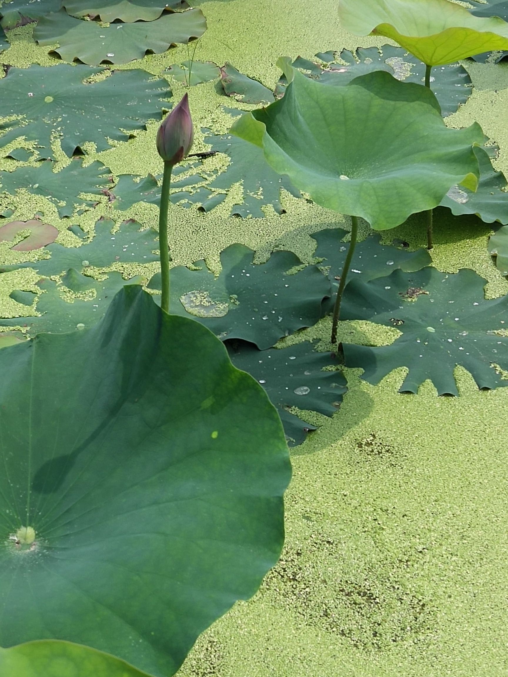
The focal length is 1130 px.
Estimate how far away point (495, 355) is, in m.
1.872
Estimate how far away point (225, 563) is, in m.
1.359
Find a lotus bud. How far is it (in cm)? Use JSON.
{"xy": [176, 134], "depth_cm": 155.3}
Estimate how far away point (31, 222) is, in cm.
223.2
